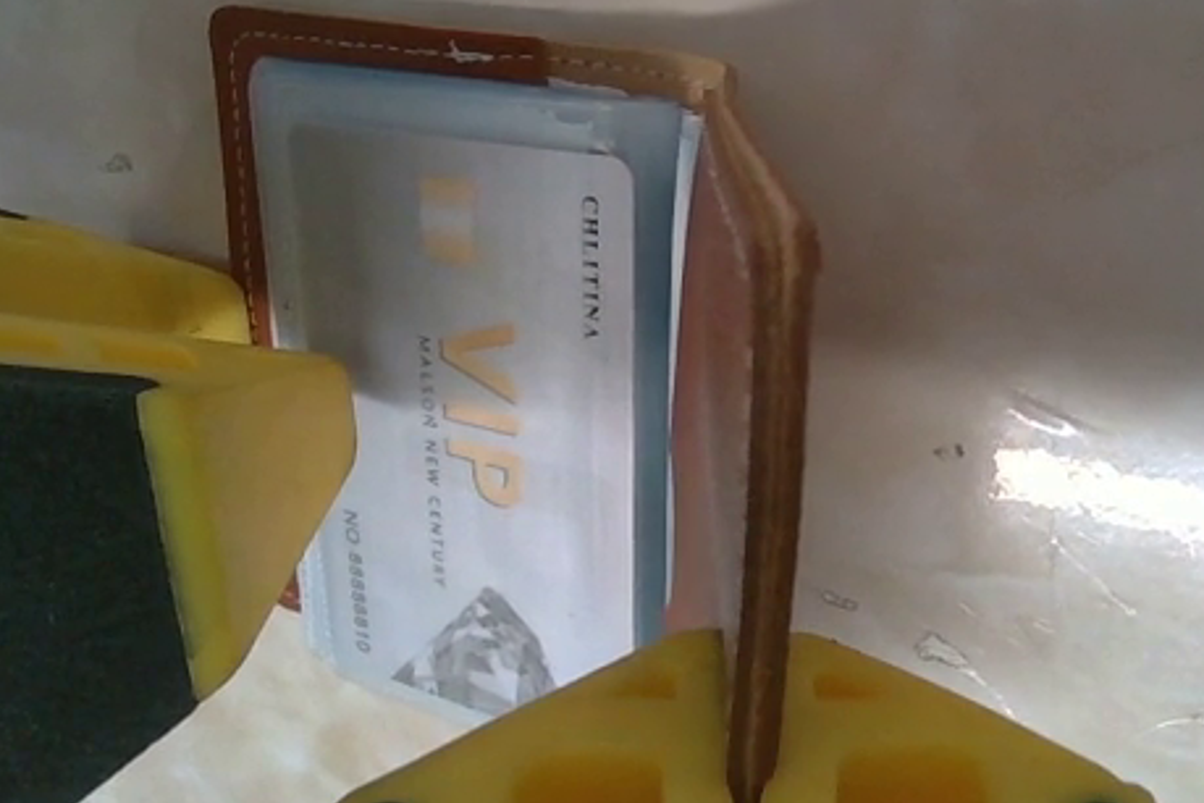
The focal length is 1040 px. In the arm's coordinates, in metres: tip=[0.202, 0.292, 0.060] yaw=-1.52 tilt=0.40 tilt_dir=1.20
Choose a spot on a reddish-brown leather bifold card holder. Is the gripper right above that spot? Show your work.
Reddish-brown leather bifold card holder: pixel (769, 318)
Spot straight below the gripper: (887, 459)
Error right in the picture ≈ 0.009 m (as if seen from straight overhead; perspective puts the point's pixel left of the landing spot)
Error up in the picture ≈ 0.042 m
Picture right, in the arm's axes = (cos(yaw), sin(yaw)) = (cos(-1.52), sin(-1.52)) = (0.051, -0.999)
Picture up, in the arm's axes = (-sin(yaw), cos(yaw)) = (0.999, 0.051)
Move = error right * picture right + error up * picture up = 0.009 * (0.051, -0.999) + 0.042 * (0.999, 0.051) = (0.042, -0.007) m
New position = tip + move = (0.202, 0.292) + (0.042, -0.007) = (0.244, 0.285) m
Distance to move = sqrt(0.042^2 + (-0.007)^2) = 0.043 m
Lined up (within 0.02 m)? 0.043 >= 0.02, so no
